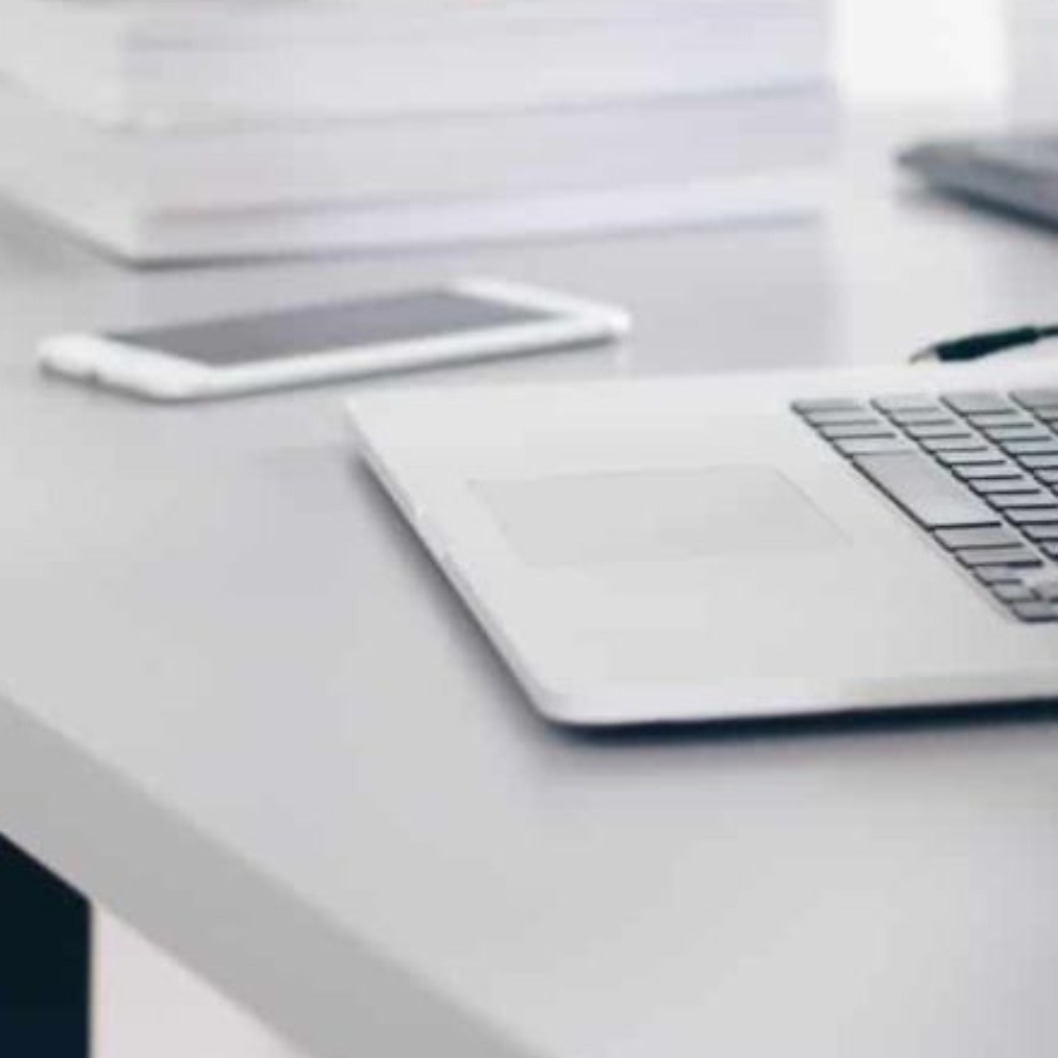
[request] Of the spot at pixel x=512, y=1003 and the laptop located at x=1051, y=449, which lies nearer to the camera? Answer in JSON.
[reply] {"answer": "spot at pixel x=512, y=1003"}
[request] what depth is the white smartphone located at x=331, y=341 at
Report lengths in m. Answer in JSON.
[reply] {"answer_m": 1.46}
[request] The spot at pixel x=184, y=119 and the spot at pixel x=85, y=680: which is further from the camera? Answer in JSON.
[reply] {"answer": "spot at pixel x=184, y=119"}
